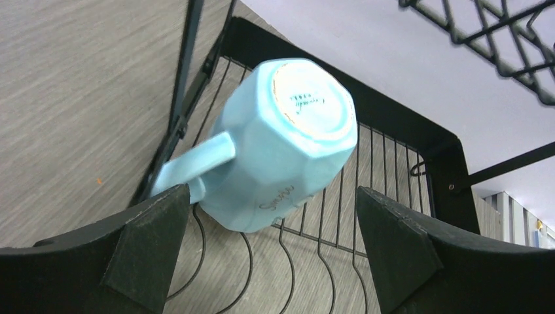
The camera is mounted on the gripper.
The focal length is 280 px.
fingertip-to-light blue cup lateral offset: Right 0.1 centimeters
